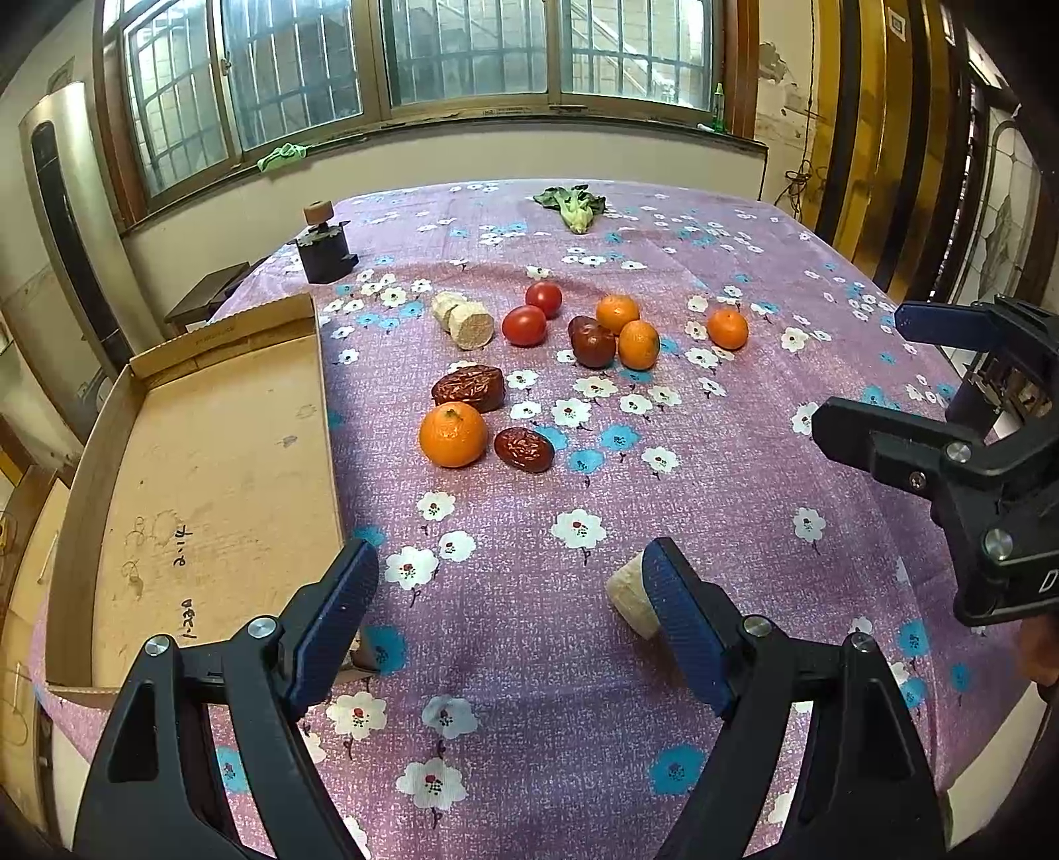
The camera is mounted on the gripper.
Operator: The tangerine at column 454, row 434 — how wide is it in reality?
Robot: About 35 mm.
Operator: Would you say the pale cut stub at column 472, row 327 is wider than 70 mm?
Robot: Nope.
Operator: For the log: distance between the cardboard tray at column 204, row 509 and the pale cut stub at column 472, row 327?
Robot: Roughly 219 mm in a straight line.
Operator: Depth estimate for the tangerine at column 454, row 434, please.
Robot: Around 205 mm.
